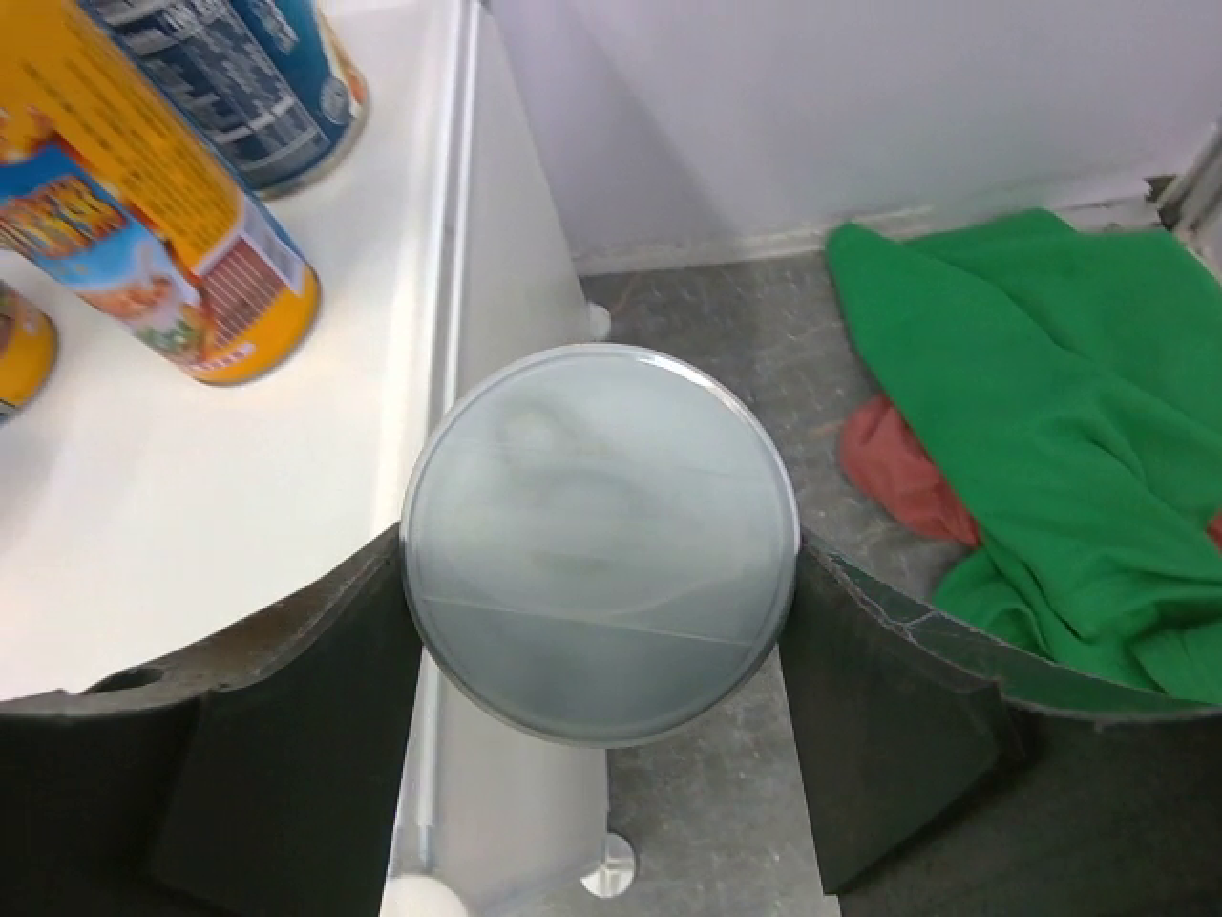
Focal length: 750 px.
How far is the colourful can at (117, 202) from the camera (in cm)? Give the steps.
True size: about 5.8 cm
Edge pixels: (45, 268), (192, 135)
Size in the image = sqrt((192 - 45)^2 + (268 - 135)^2) = 198 px
Distance = focal length * true size / size in the image = 750 * 5.8 / 198 = 22.0 cm
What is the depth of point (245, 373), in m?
0.28
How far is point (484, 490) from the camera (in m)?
0.13
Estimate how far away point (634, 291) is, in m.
0.64
